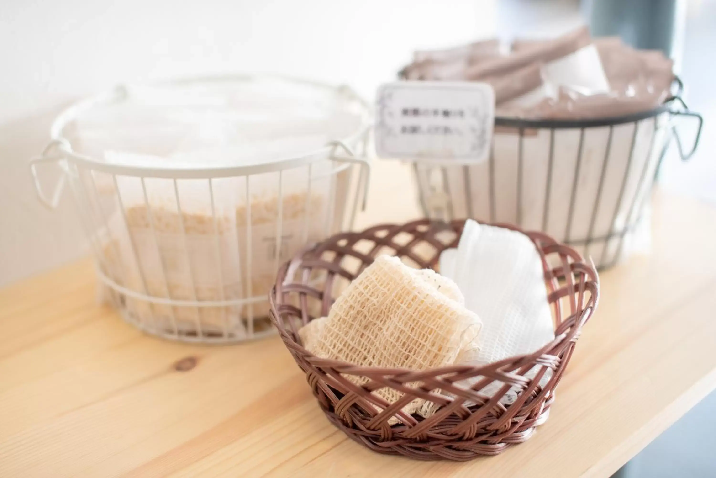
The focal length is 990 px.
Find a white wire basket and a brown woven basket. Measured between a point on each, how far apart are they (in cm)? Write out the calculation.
White wire basket: at (207, 202), depth ≈ 75.0 cm
Brown woven basket: at (458, 408), depth ≈ 63.4 cm
Gap in the image plane ≈ 22.5 cm
Depth gap = 75.0 − 63.4 = 11.6 cm
Total distance = √(gap in the image plane² + depth gap²) = √(22.5² + 11.6²) = 25.3 cm
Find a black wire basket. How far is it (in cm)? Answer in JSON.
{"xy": [565, 177], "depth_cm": 81.6}
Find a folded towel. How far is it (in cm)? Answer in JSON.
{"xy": [501, 294], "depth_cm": 72.8}
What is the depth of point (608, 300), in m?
0.84
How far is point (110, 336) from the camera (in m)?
0.82
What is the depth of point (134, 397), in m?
0.75
